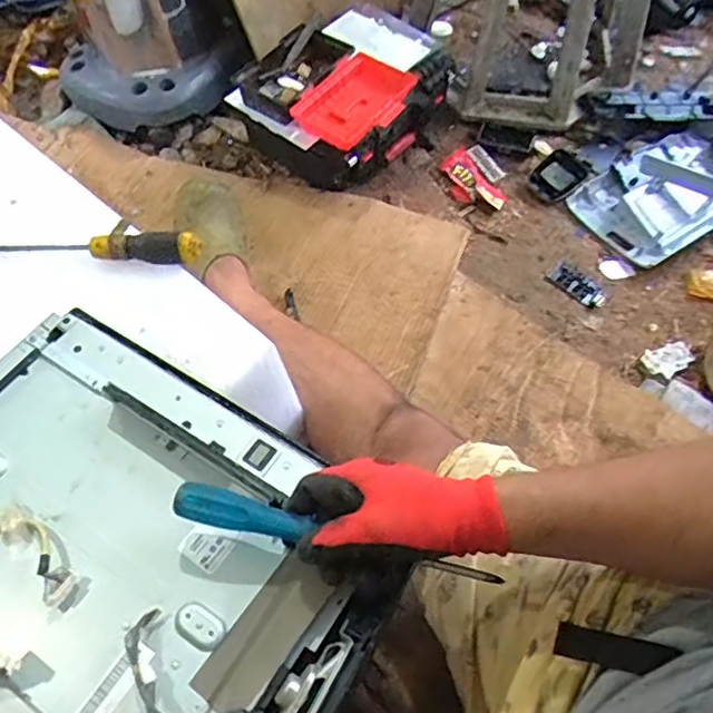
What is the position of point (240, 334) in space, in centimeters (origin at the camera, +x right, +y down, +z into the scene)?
(-11.7, -2.2, 64.7)

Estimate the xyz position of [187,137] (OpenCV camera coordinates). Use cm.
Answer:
(-34.1, -44.3, 129.7)

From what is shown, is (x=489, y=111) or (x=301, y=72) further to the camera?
(x=489, y=111)

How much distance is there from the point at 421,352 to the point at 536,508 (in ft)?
1.795

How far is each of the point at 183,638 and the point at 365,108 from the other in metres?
0.860

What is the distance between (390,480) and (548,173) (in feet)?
3.136

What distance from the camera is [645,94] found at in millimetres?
1369

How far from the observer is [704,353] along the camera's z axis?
101.9cm

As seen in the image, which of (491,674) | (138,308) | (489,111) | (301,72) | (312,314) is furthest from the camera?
(489,111)

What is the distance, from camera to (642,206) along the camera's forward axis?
119.7 cm

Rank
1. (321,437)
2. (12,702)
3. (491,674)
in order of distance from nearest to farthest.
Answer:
(12,702)
(491,674)
(321,437)

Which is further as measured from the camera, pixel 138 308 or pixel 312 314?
pixel 312 314

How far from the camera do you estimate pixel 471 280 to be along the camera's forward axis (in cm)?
109.0

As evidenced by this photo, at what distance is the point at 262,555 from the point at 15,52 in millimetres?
1329

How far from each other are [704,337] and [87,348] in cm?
94.2

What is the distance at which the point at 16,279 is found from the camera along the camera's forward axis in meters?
0.695

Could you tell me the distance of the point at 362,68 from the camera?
106.5 centimetres

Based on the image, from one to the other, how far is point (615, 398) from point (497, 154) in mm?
556

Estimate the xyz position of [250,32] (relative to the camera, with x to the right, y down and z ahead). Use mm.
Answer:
(-200, -607, 1204)

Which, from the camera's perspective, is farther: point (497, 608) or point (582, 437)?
point (582, 437)

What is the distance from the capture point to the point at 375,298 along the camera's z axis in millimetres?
1031

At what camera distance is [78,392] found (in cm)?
58.2

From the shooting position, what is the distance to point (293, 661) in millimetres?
464
